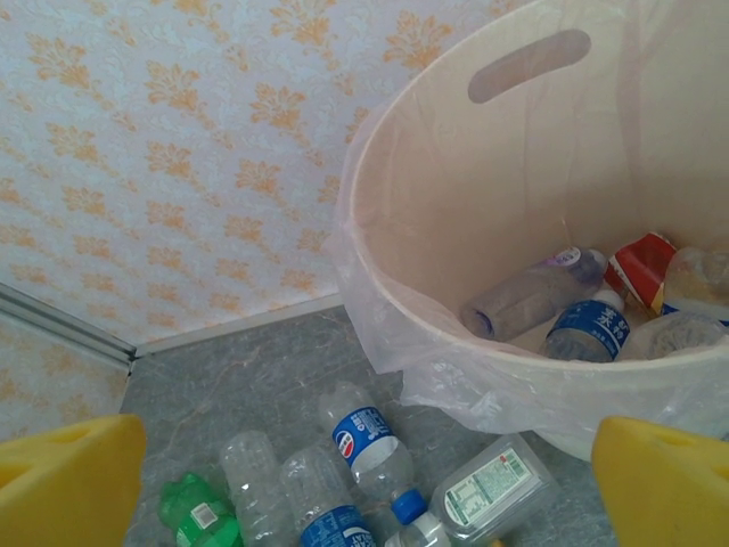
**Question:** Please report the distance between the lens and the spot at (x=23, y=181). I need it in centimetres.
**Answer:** 50.6 cm

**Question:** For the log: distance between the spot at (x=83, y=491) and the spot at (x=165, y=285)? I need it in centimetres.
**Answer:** 65.7 cm

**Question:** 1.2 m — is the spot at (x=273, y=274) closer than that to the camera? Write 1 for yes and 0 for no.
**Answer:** 1

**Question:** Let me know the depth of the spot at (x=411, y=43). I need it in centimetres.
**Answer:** 37.1 cm

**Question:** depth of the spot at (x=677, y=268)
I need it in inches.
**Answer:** 13.8 in

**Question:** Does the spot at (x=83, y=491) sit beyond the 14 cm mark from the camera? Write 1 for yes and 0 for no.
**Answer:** 0

